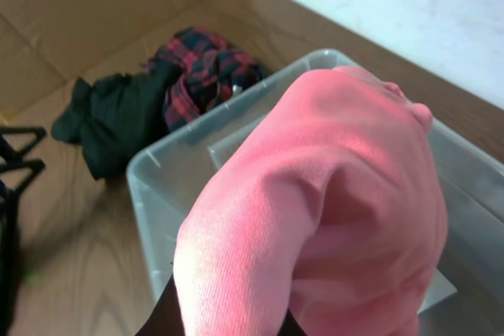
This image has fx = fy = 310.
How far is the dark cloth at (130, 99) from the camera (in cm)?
60.2
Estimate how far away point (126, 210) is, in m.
0.517
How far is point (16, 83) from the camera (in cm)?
85.6
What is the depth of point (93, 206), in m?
0.553
